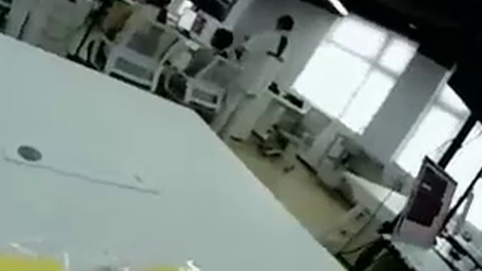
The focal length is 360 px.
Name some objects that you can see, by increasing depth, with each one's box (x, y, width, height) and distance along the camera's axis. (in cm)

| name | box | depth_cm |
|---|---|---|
| computer monitor | [393, 158, 64, 89] | 96.5 |
| white office chair | [103, 13, 79, 78] | 270.5 |
| white office chair | [182, 57, 59, 57] | 344.3 |

